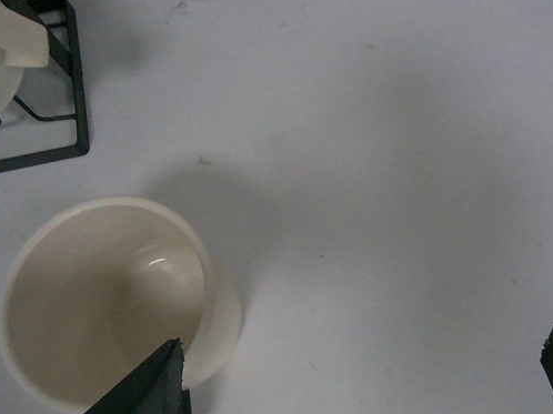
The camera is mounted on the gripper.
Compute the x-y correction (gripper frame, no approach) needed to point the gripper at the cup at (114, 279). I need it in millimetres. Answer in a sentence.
The alignment correction needed for the cup at (114, 279) in the end effector's frame is 124 mm left and 80 mm down.
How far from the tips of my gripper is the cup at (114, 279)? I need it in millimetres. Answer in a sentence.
The cup at (114, 279) sits 203 mm from the gripper's fingertips.
